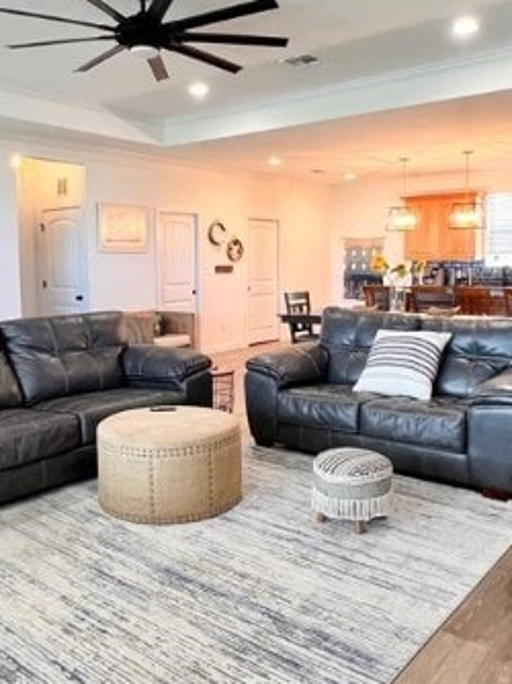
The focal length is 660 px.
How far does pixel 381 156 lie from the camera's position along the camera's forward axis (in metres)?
8.39

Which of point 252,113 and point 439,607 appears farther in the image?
point 252,113

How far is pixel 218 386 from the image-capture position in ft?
19.9

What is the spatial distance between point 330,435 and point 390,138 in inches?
163

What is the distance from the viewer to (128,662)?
7.22 ft

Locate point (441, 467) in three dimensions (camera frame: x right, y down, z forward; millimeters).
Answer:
(1054, 707, 3781)

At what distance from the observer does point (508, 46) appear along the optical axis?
485 centimetres

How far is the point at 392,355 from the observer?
171 inches

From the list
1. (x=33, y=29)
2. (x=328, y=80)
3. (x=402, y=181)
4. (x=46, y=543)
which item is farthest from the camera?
(x=402, y=181)

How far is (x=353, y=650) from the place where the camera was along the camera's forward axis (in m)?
2.27

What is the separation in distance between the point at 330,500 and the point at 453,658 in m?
1.00

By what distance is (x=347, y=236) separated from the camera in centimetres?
1142

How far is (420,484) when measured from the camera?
12.6ft

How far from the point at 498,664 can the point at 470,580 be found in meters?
0.54

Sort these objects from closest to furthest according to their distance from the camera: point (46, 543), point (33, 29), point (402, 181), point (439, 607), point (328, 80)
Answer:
point (439, 607), point (46, 543), point (33, 29), point (328, 80), point (402, 181)

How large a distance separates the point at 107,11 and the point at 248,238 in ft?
22.0

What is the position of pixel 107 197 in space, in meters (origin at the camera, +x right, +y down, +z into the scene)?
(-1.78, -1.74, 7.74)

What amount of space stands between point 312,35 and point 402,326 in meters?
2.16

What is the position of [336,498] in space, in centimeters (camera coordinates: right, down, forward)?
(38, 73, 313)

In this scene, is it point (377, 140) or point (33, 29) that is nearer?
point (33, 29)

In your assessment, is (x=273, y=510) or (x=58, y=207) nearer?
(x=273, y=510)

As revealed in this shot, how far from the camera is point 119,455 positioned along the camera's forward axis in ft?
10.7

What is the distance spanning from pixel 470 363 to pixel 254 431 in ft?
4.99
